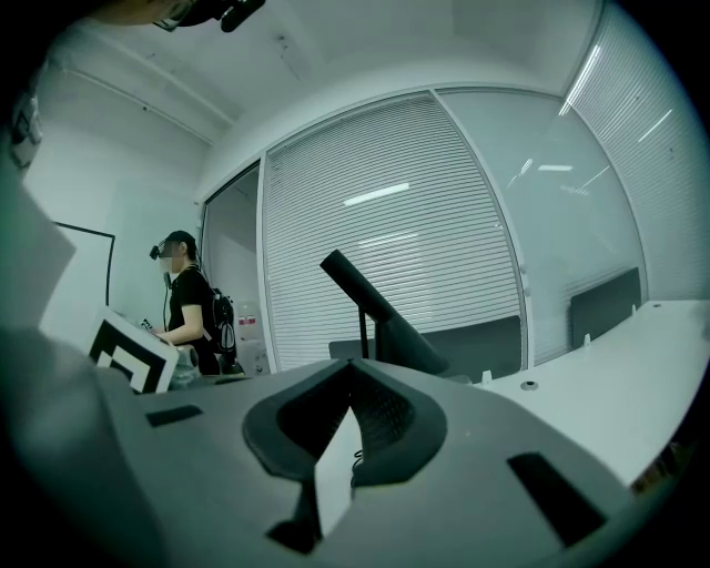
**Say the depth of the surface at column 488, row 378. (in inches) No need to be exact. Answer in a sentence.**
It's roughly 19 inches from the lens.

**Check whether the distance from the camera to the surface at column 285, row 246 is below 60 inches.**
yes

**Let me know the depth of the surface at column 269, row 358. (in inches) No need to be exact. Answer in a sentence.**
It's 33 inches away.

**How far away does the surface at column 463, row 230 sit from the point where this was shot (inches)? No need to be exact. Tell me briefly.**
Somewhere near 23 inches.

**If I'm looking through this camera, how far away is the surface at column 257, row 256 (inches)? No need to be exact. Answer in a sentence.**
The camera is 35 inches from the surface at column 257, row 256.

